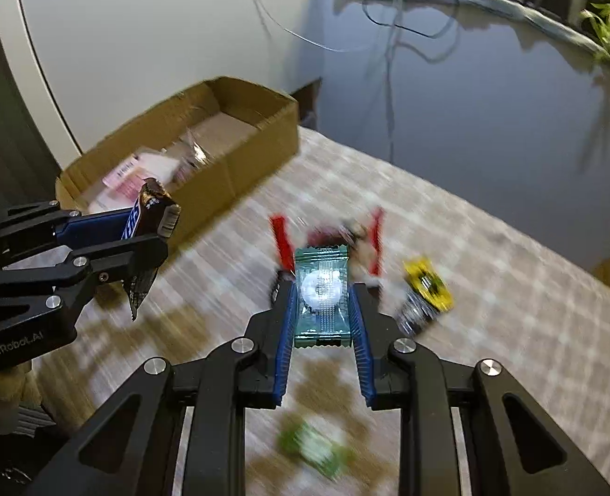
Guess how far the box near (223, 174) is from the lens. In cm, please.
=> 24.2 cm
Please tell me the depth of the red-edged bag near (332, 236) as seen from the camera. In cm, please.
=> 20.9 cm
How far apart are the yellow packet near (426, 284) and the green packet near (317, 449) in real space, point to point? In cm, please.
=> 14.6 cm
